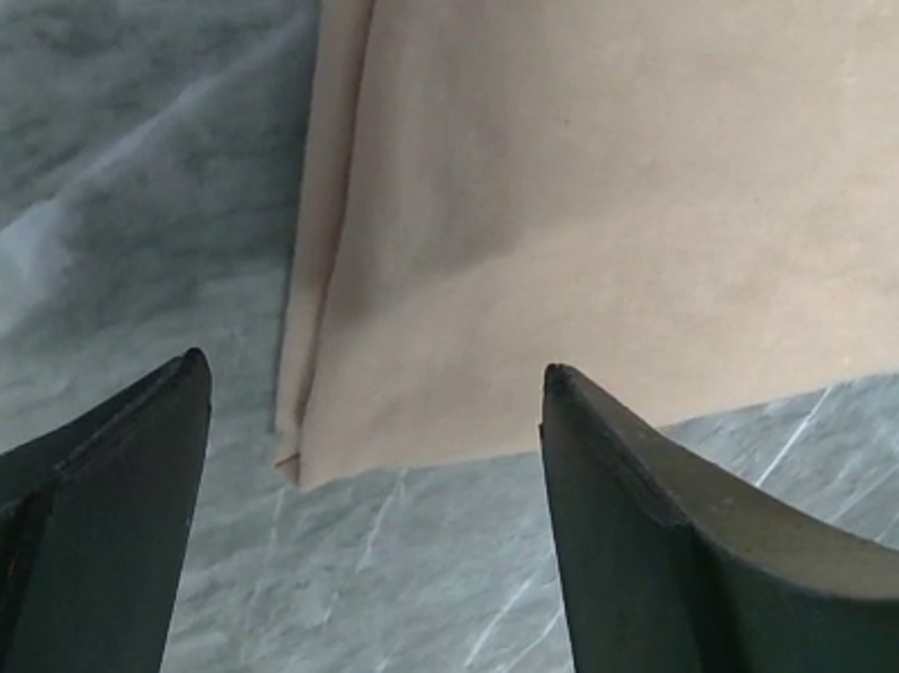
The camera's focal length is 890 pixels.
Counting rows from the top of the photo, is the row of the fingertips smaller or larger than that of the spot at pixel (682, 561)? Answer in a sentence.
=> The row number is smaller for the fingertips.
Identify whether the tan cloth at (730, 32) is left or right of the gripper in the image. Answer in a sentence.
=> The tan cloth at (730, 32) is positioned to the gripper's right.
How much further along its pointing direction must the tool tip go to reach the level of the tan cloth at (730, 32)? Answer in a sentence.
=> Along the gripper's pointing direction, the tan cloth at (730, 32) lies ahead of the fingertips by 7.4 cm.
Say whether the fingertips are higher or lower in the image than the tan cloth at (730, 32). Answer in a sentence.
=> The fingertips are lower in the image.
